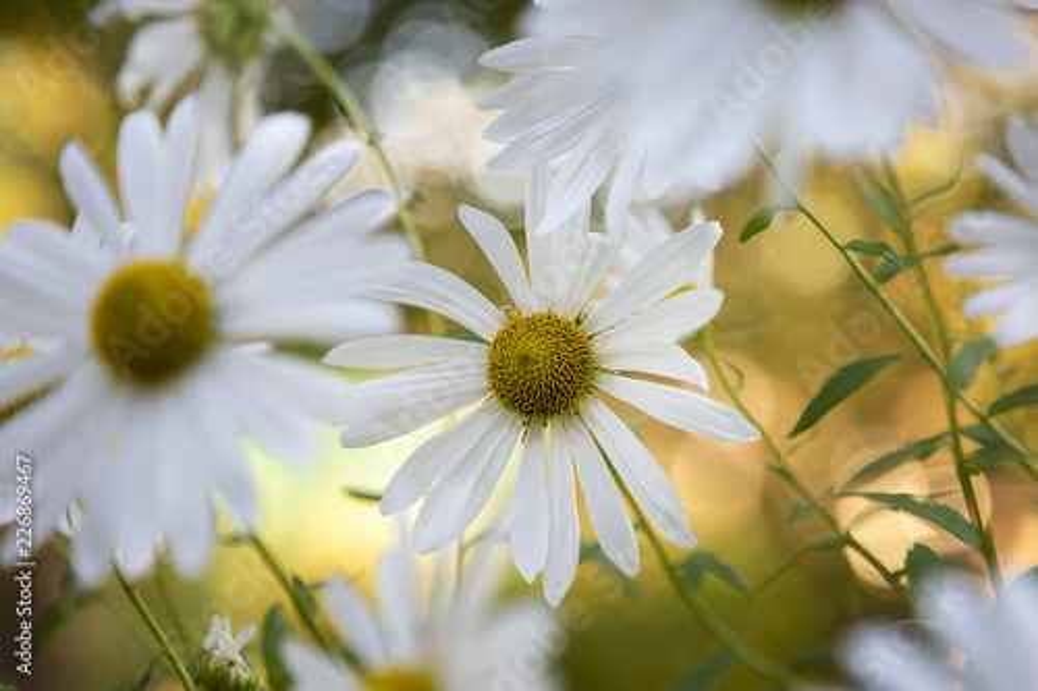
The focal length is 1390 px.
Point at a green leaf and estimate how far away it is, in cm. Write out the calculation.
Pixel: (929, 513)
Edges: (850, 494), (978, 534)
Size in pixels = sqrt((978 - 850)^2 + (534 - 494)^2) = 134 px
Physical size: about 2.2 cm
Distance from the camera = focal length * physical size / size in pixels = 1390 * 2.2 / 134 = 22.8 cm
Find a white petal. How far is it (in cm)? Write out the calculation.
Pixel: (561, 521)
Edges: (557, 604), (561, 430)
Size in pixels = sqrt((561 - 557)^2 + (604 - 430)^2) = 174 px
Physical size: about 3.0 cm
Distance from the camera = focal length * physical size / size in pixels = 1390 * 3.0 / 174 = 24.0 cm
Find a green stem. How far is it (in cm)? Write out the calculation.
Pixel: (949, 380)
Edges: (883, 156), (999, 588)
Size in pixels = sqrt((999 - 883)^2 + (588 - 156)^2) = 447 px
Physical size: about 7.5 cm
Distance from the camera = focal length * physical size / size in pixels = 1390 * 7.5 / 447 = 23.3 cm
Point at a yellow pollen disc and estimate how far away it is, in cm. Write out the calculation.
Pixel: (152, 320)
Edges: (108, 364), (194, 277)
Size in pixels = sqrt((194 - 108)^2 + (364 - 277)^2) = 122 px
Physical size: about 1.7 cm
Distance from the camera = focal length * physical size / size in pixels = 1390 * 1.7 / 122 = 19.4 cm
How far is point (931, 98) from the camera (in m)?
0.175
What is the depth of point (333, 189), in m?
0.191
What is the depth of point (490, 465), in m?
0.240
